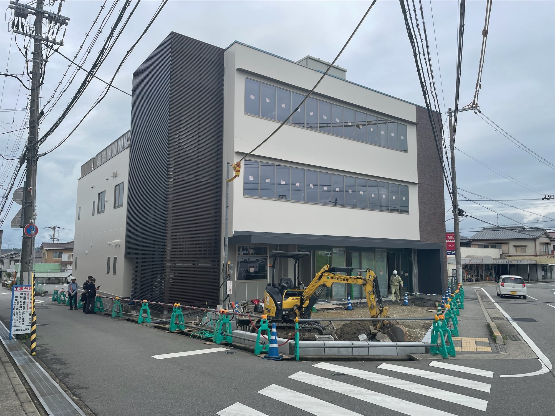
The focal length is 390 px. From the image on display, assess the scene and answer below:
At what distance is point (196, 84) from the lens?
18438 mm

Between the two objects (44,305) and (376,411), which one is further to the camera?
(44,305)

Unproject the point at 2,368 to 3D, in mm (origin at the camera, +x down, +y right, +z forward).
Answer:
(3517, -6029, 8586)

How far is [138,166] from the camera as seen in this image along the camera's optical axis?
2114cm

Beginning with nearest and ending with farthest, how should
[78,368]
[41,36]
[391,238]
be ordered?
1. [78,368]
2. [41,36]
3. [391,238]

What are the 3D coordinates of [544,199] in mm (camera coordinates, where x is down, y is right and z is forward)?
(-816, 24485, 36031)

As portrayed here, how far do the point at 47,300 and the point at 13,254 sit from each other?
207 ft

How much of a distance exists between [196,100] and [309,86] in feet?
20.1

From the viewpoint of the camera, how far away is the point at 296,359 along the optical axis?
9352mm

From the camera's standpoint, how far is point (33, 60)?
1487 centimetres

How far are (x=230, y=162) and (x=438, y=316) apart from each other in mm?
11427

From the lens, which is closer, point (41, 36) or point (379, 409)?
point (379, 409)

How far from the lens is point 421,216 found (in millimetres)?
26109

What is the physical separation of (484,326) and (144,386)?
1257cm

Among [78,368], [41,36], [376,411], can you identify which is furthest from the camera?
[41,36]

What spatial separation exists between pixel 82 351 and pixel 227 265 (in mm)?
6486

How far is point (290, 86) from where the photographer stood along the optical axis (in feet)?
66.3

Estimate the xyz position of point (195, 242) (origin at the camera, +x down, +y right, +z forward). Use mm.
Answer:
(1561, -3679, 17656)

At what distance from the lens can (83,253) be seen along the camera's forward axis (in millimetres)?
30562

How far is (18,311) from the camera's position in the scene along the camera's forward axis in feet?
38.0

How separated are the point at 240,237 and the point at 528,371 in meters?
11.5

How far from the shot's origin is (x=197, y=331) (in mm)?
13539

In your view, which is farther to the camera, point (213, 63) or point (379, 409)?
point (213, 63)
